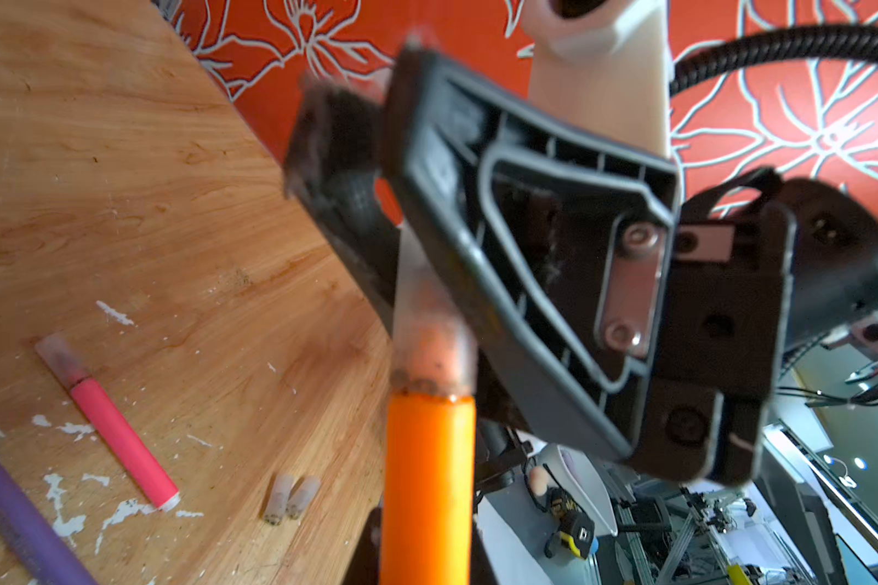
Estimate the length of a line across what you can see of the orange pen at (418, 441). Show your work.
Real size ≈ 1.4 cm
Edge pixels: (387, 440), (473, 444)
Size in the image = √((473 − 387)² + (444 − 440)²) = 86 px
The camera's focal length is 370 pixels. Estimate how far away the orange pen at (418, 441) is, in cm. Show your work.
Depth = focal length × real size / size in the image = 370 × 1.4 / 86 = 6.0 cm
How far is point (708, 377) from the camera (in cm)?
8.4
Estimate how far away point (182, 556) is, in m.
0.248
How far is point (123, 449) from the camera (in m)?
0.245
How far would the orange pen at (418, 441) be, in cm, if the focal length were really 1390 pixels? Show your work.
Depth = focal length × real size / size in the image = 1390 × 1.4 / 86 = 22.6 cm
